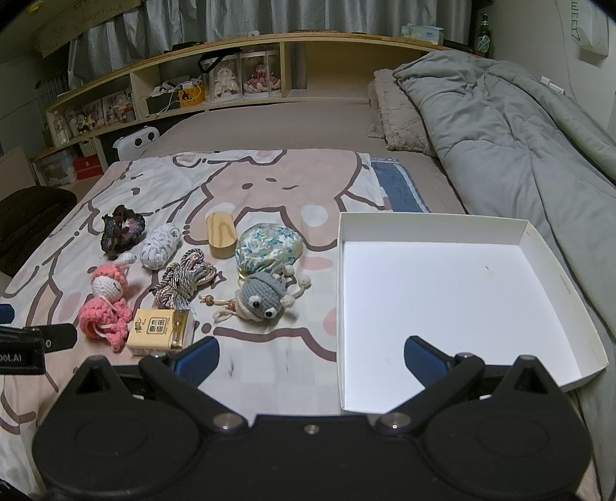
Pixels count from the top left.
- How broad is the wooden block at (221, 232)?
- Approx. 0.044 m
- Which of the yellow tissue pack at (160, 328) and the empty white box at (542, 249) is the camera farther from?
- The empty white box
- Say the depth of the pillow at (396, 116).
- Approx. 0.730 m
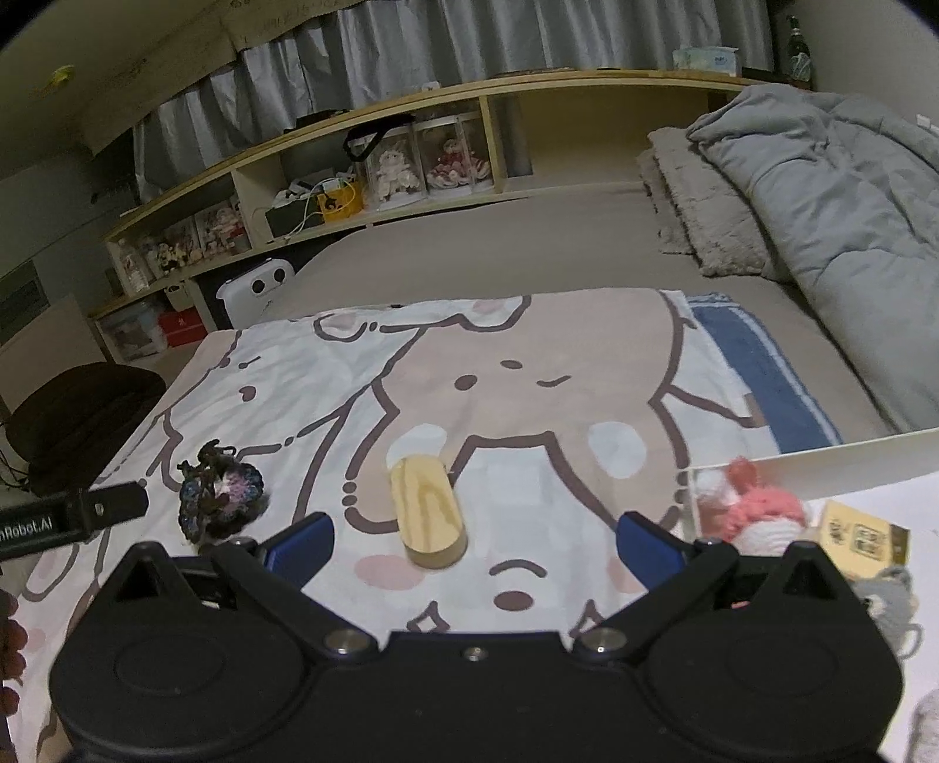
- How broad is the rounded wooden block at (428, 517)?
- Approx. 0.044 m
- Say the depth of the rounded wooden block at (428, 517).
- Approx. 0.290 m
